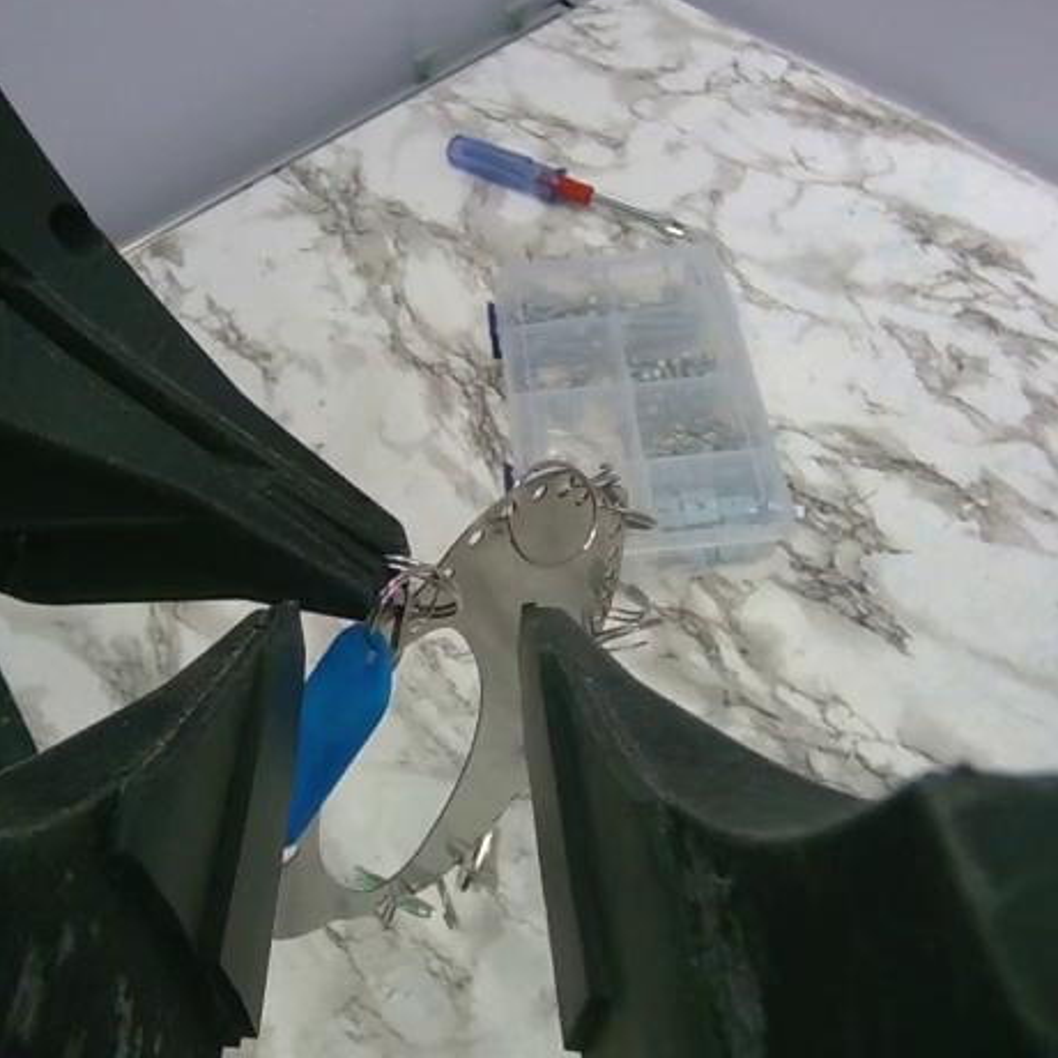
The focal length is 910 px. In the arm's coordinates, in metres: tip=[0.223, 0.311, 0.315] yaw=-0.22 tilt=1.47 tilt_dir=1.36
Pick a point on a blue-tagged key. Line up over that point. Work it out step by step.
Blue-tagged key: pixel (348, 691)
Going straight down, the gripper lands at: (507, 936)
Gap right in the picture ≈ -0.012 m
Gap up in the picture ≈ -0.005 m, after correcting for the viewing angle (in raw pixels, the point is above the landing spot)
Picture right, in the arm's axes = (cos(yaw), sin(yaw)) = (cos(-0.22), sin(-0.22)) = (0.976, -0.218)
Picture up, in the arm's axes = (-sin(yaw), cos(yaw)) = (0.218, 0.976)
Move = gap right × picture right + gap up × picture up = -0.012 × (0.976, -0.218) + (-0.005) × (0.218, 0.976) = (-0.013, -0.002) m
Target = tip + move = (0.223, 0.311) + (-0.013, -0.002) = (0.210, 0.309) m
Distance to move = √((-0.013)² + (-0.002)²) = 0.013 m
Lined up before moving (within 0.02 m)? 0.013 < 0.02, so yes
